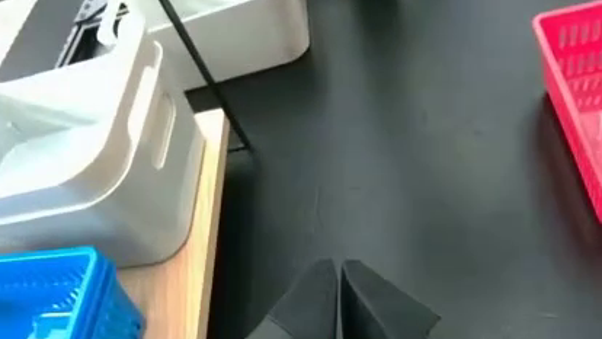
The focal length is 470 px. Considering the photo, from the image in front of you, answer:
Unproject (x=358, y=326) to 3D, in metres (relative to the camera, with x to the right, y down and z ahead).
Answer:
(0.010, 0.028, 0.082)

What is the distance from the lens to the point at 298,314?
0.243 feet

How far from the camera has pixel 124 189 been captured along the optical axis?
273mm

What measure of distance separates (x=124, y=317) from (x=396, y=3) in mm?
397

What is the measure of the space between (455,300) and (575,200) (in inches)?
4.34

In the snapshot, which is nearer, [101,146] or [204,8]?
[101,146]

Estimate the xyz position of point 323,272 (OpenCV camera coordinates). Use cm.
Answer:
(0.5, 2.1, 9.5)

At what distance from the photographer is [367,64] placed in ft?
1.505

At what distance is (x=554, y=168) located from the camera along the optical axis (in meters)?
0.344

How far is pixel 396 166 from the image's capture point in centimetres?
38.3

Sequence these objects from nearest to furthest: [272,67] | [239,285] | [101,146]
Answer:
1. [101,146]
2. [239,285]
3. [272,67]

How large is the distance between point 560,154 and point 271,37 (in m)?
0.282

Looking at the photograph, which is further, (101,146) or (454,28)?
(454,28)

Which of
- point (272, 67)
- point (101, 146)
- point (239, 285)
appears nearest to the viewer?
point (101, 146)

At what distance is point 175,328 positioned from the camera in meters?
0.309

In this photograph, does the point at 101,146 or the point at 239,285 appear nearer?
the point at 101,146

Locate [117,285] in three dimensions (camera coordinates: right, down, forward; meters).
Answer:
(-0.111, 0.071, 0.279)

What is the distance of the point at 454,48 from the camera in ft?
1.438

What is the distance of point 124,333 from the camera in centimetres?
28.2

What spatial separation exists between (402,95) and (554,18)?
0.131 metres

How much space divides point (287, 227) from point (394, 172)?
0.097m

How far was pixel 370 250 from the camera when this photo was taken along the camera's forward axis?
13.68 inches

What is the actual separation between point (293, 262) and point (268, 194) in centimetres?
7.0
